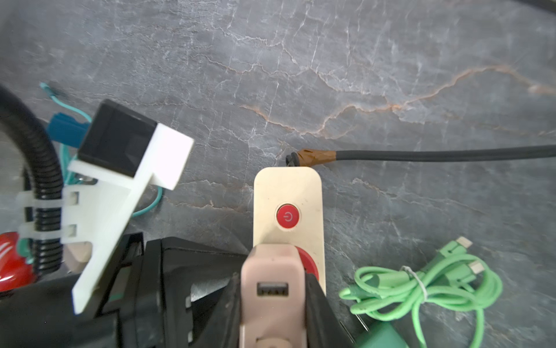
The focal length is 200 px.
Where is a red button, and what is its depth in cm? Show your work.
Location: (288, 213)
Endpoints: (279, 208), (296, 224)
Size in pixels = sqrt((296 - 279)^2 + (224 - 208)^2) = 23 px
Physical size: about 1.4 cm
Distance from the camera = focal length * physical size / size in pixels = 200 * 1.4 / 23 = 12.2 cm
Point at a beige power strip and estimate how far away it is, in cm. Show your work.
Location: (284, 185)
Endpoints: (253, 232), (323, 229)
Size in pixels = sqrt((323 - 253)^2 + (232 - 229)^2) = 70 px
Physical size: about 4.5 cm
Distance from the camera = focal length * physical size / size in pixels = 200 * 4.5 / 70 = 12.9 cm
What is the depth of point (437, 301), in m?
0.13
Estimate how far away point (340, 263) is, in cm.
15.6
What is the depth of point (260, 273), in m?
0.08
